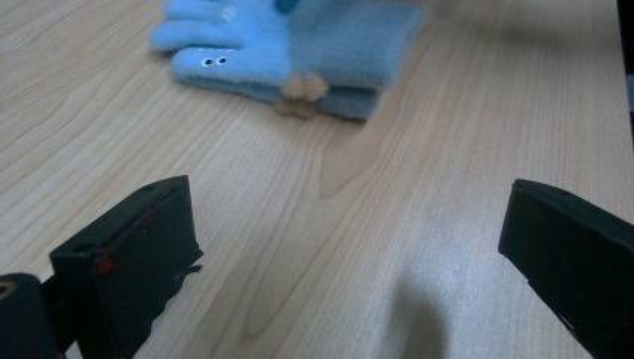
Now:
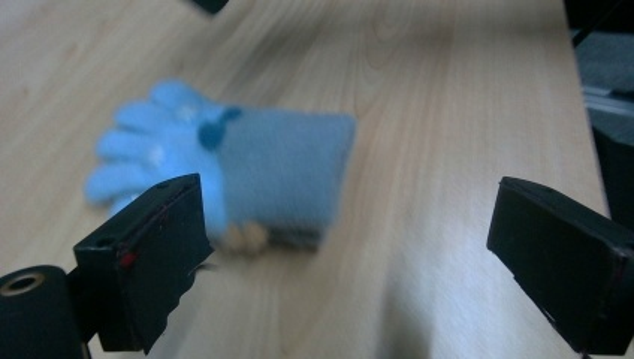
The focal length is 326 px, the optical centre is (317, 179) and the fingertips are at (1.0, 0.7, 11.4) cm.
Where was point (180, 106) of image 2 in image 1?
out of view
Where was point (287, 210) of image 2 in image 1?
[354, 65]
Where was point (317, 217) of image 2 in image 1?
[381, 73]
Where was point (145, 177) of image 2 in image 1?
[215, 30]
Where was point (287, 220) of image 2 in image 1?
[351, 76]
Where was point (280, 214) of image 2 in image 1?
[345, 69]
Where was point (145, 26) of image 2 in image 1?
out of view
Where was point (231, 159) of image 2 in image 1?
[301, 23]
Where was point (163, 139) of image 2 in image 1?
[236, 3]
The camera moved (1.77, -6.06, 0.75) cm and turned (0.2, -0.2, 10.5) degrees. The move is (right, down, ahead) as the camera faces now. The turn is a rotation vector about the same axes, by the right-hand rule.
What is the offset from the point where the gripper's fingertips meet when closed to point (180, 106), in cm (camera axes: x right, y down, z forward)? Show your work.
Same point in image 1: out of view, so can't triangulate
Estimated depth ≈ 17.3 cm
Right of the camera = (x - centre x) · depth / focal length = (180 - 317) · 17.3 / 326 = -7.3 cm
Down from the camera = (y - centre y) · depth / focal length = (106 - 179) · 17.3 / 326 = -3.9 cm
From the fingertips = (right, down, depth) - fingertips = (-7.3, -3.9, 17.3) - (1.0, 0.7, 11.4) = (-8.3, -4.6, 5.9) cm
Is that point where the fingertips would close? no
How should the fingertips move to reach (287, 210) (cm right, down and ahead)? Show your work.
Same point in image 1: (354, 65)
Lens distortion: small
With the camera's turn undone = (354, 65) rotated by (-0.2, 0.2, -10.5) degrees = (334, 61)
Shift in y = 61 - 210 = -149 px
Pixels from centre = 61 - 179 = -118 px
Depth = (focal length · move down - pixels from centre · move ahead) / shift = (326 · (-6.06) - (-118) · 0.75) / (-149) = (-1975.56 - (-88.5)) / (-149) = -1887.06 / (-149) = 12.7 cm
Right of the camera = (x - centre x) · depth / focal length = (287 - 317) · 12.7 / 326 = -1.2 cm
Down from the camera = (y - centre y) · depth / focal length = (210 - 179) · 12.7 / 326 = 1.2 cm
From the fingertips = (right, down, depth) - fingertips = (-1.2, 1.2, 12.7) - (1.0, 0.7, 11.4) = (-2.2, 0.5, 1.3) cm
Is that point where the fingertips would close? maybe
